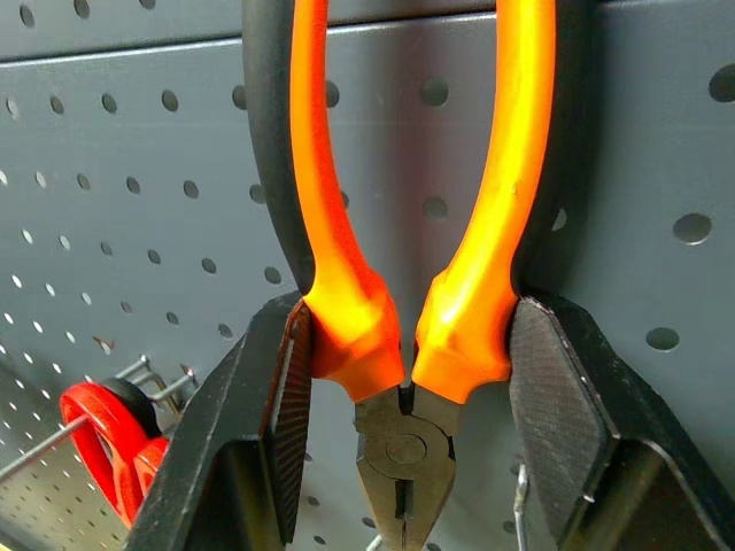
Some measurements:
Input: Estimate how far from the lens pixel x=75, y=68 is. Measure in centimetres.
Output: approx. 12.7 centimetres
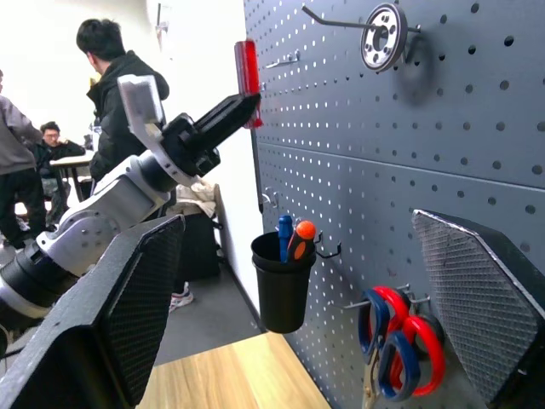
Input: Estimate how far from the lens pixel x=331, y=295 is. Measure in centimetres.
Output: approx. 46.8 centimetres
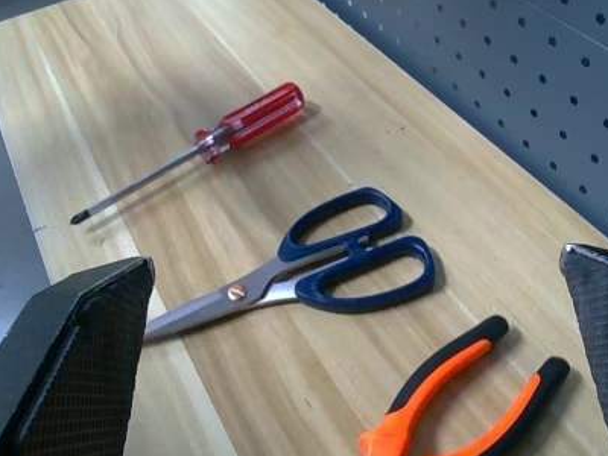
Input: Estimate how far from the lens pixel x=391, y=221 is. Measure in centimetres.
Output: approx. 34.0 centimetres
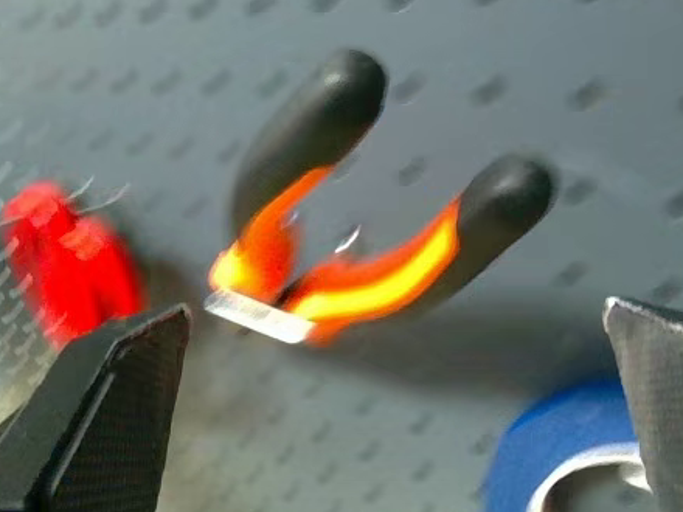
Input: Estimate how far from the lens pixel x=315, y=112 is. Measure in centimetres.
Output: approx. 10.3 centimetres
